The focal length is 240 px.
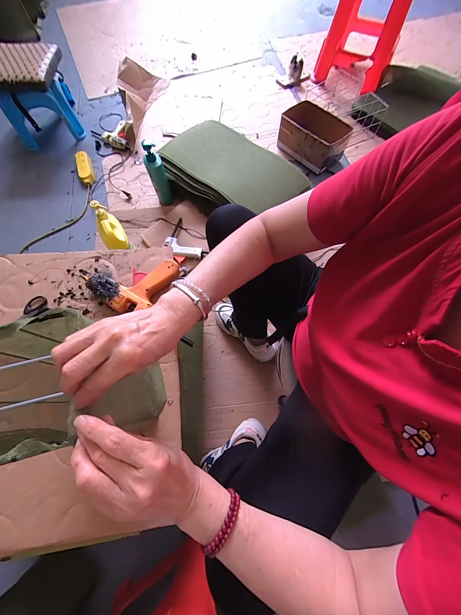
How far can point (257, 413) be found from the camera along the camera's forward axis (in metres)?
0.775

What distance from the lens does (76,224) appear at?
100.1 cm

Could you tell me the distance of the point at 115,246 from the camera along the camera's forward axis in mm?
770

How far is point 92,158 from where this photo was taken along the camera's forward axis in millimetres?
1142

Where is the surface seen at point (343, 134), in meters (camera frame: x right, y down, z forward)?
(0.481, -0.734, 1.003)

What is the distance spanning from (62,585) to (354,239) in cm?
94.3

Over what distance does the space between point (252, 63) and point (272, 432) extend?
197.6 centimetres

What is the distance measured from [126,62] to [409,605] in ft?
6.035

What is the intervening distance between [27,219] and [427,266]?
1.389 m

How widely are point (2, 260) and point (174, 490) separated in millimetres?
670

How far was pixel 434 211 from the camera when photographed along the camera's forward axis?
0.205 m

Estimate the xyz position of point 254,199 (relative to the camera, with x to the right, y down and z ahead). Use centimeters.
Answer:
(9.0, -40.4, 87.9)

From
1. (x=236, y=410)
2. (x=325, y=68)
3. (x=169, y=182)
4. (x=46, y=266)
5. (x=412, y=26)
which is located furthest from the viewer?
(x=412, y=26)

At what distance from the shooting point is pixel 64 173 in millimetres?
1107

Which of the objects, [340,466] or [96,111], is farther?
[96,111]

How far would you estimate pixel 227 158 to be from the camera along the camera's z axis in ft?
3.034

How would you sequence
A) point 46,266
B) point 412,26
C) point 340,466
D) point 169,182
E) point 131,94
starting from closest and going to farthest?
point 340,466 → point 46,266 → point 169,182 → point 131,94 → point 412,26

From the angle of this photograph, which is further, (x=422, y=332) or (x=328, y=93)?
(x=328, y=93)

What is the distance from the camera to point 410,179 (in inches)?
8.22

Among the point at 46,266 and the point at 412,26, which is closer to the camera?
the point at 46,266

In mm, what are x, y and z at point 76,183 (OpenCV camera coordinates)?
(-708, -571, 1085)

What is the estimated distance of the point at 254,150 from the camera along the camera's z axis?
3.207ft

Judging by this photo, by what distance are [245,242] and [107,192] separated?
102.0cm
